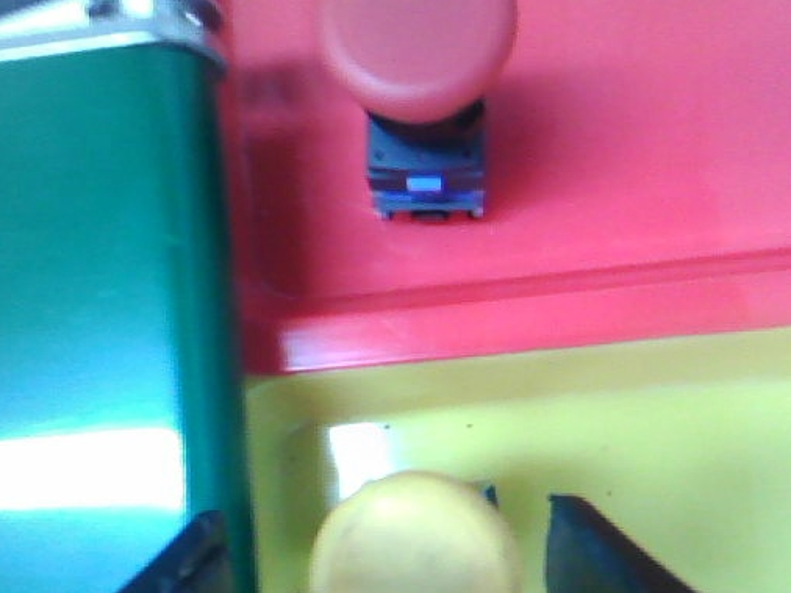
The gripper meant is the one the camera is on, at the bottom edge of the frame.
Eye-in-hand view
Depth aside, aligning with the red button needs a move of 0.3 cm right and 7.2 cm up.
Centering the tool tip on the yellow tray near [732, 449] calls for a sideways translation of 9.2 cm right.
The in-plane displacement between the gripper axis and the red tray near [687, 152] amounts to 8.3 cm right and 4.7 cm up.
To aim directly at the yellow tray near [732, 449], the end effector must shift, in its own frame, down.
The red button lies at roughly 14.7 cm from the camera.
